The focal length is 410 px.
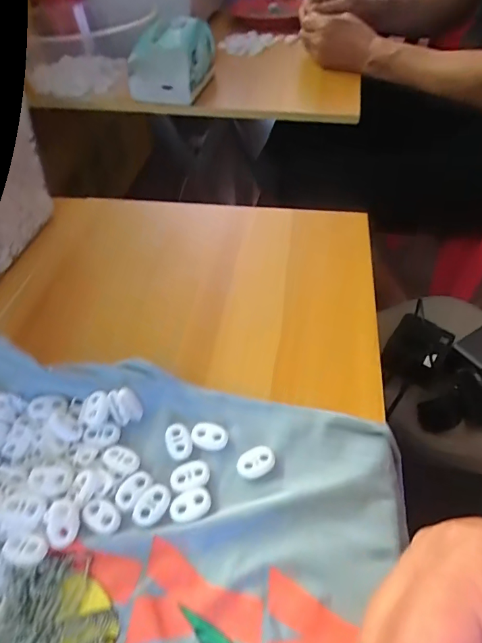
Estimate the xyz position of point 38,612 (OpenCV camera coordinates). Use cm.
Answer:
(-9.5, 13.7, 19.2)

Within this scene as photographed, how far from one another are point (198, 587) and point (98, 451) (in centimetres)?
9.5

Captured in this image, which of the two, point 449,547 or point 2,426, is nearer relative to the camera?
point 449,547

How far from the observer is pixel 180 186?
136.9 centimetres

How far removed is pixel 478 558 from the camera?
0.399ft

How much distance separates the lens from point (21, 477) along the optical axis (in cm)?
23.3

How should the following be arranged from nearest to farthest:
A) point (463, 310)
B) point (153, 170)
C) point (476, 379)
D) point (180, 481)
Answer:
point (180, 481)
point (476, 379)
point (463, 310)
point (153, 170)

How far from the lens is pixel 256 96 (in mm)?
855

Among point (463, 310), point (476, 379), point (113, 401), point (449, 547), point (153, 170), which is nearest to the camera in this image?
point (449, 547)

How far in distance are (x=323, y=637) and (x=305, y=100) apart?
0.850 m

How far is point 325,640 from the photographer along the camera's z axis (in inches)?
7.30

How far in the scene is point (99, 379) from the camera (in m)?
0.265

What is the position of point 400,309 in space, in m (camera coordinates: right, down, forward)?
(0.245, -0.019, 0.625)

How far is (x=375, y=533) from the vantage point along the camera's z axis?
0.212m

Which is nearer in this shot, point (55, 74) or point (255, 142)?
point (55, 74)

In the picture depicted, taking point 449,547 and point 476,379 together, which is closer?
point 449,547

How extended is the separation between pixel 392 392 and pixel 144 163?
1.090 m

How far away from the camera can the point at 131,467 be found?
23.4cm

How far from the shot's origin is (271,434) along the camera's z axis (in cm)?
24.9

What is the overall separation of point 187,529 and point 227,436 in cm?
5.6

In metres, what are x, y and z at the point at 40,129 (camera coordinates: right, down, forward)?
(-0.557, -0.534, 1.133)

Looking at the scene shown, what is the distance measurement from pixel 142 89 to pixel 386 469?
0.618m

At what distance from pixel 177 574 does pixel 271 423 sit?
9.5cm
